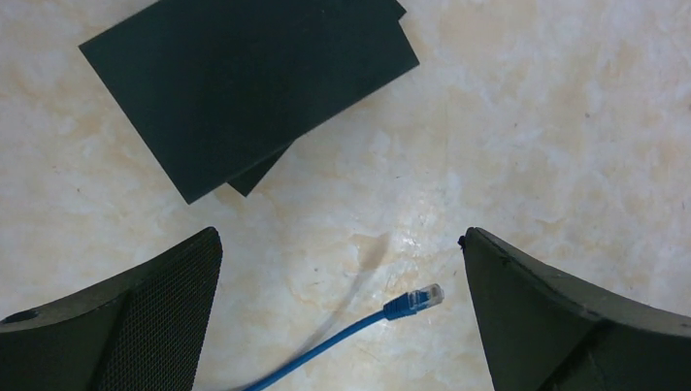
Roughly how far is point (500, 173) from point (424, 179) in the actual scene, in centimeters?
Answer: About 6.2 cm
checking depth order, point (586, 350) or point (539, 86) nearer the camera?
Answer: Point (586, 350)
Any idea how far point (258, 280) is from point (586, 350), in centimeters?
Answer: About 25.3 cm
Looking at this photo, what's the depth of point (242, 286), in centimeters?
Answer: About 30.1 cm
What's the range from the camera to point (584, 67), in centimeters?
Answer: About 32.4 cm
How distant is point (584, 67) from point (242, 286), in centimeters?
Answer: About 31.0 cm
